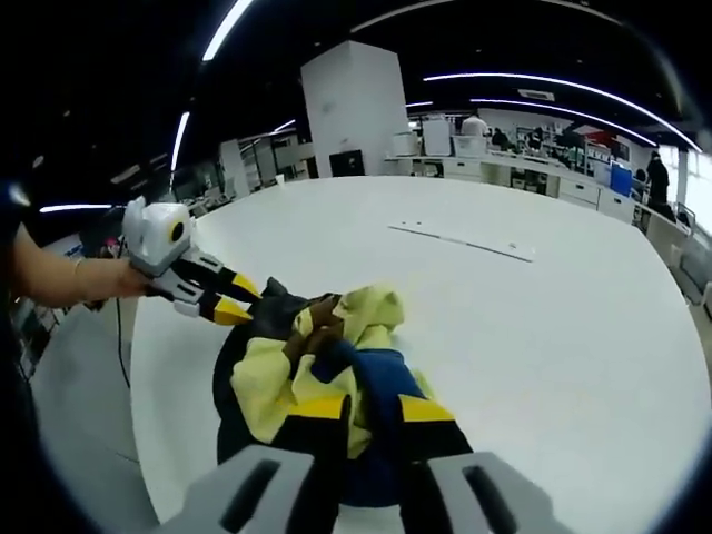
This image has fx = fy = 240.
Seen from the camera, the spot at pixel 476,162 lies further off than the spot at pixel 204,416 by about 160 centimeters.
The camera depth at the spot at pixel 322,124 is 250 centimeters.
A string stretched from the spot at pixel 480,255 to the spot at pixel 496,251 would measure 4 centimeters.
The distance from the spot at pixel 322,124 to the spot at pixel 336,112 is 29 centimeters.
